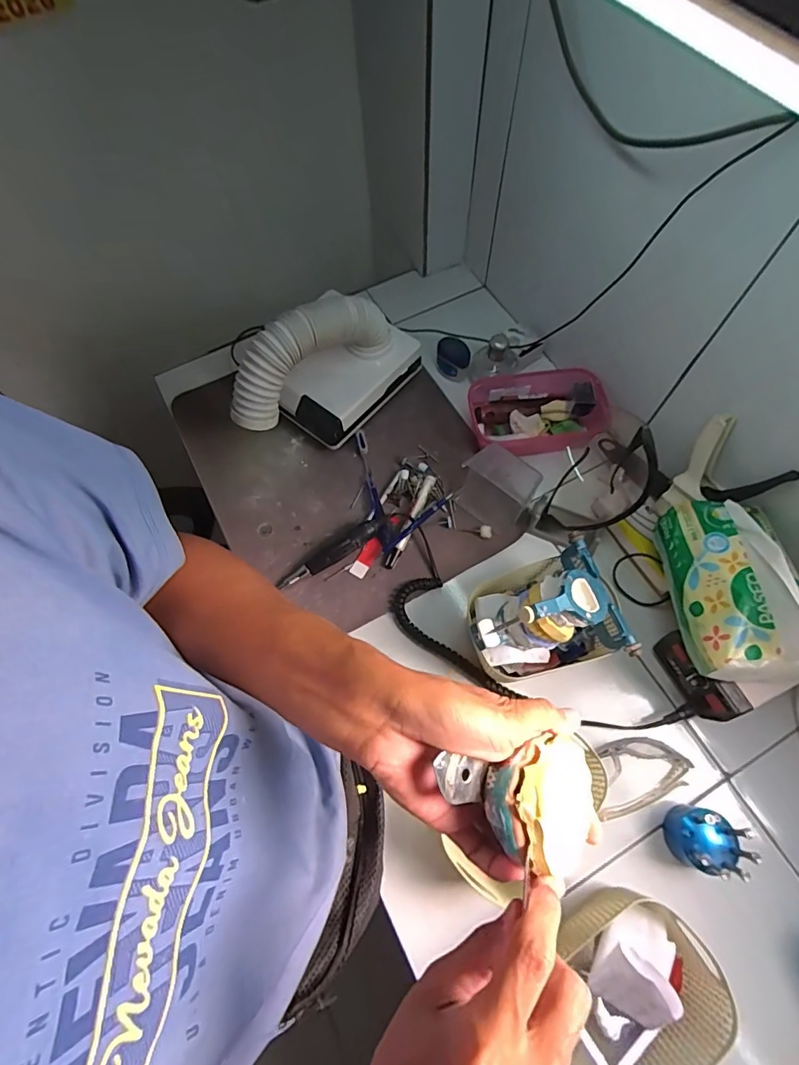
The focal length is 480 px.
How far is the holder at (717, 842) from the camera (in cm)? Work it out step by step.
Endpoints: (662, 822), (759, 863)
Physical size ≈ 10.9 cm
Size in the image = sqrt((759 - 662)^2 + (863 - 822)^2) = 105 px
Depth = focal length * physical size / size in the image = 480 * 10.9 / 105 = 49.8 cm
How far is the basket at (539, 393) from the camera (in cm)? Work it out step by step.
Endpoints: (470, 420), (609, 407)
Physical size ≈ 20.7 cm
Size in the image = sqrt((609 - 470)^2 + (420 - 407)^2) = 140 px
Depth = focal length * physical size / size in the image = 480 * 20.7 / 140 = 71.0 cm
